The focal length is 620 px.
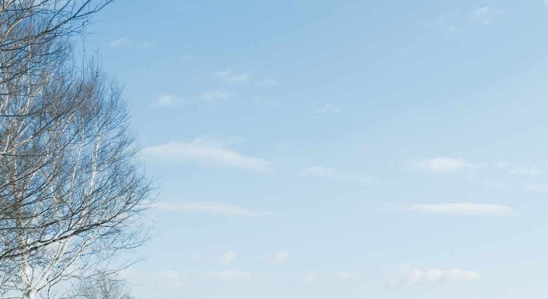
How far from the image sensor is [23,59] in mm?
5474

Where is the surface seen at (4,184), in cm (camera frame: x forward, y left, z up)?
(556, 232, -32)

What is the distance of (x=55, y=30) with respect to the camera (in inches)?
208

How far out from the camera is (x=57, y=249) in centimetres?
1682

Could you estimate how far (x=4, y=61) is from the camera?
5613 millimetres

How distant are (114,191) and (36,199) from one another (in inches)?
346

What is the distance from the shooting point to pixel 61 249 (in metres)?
16.7

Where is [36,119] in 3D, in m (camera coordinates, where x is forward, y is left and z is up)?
(12.40, 4.53, 0.55)

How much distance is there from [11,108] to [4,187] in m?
9.90

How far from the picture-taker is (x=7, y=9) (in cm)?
534

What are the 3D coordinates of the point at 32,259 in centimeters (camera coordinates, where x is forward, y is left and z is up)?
(1568, 592, -274)

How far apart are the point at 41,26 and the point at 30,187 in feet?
15.9

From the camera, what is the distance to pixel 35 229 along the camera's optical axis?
535 centimetres

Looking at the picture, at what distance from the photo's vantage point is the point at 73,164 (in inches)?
657

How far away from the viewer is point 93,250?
694 inches
